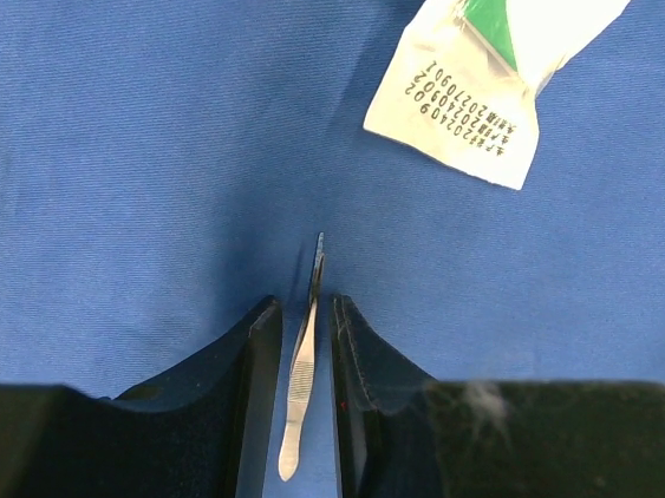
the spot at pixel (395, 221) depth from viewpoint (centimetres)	14.2
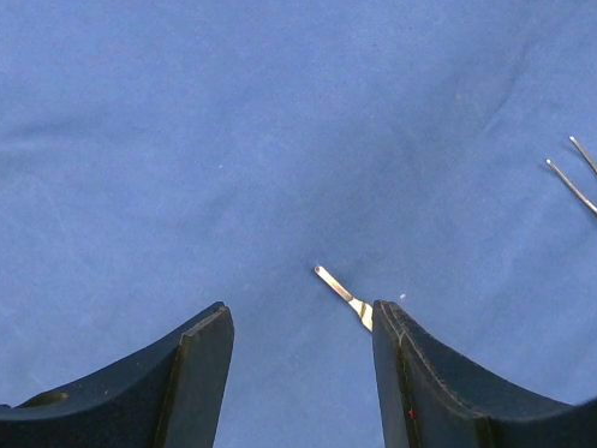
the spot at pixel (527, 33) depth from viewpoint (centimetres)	21.9
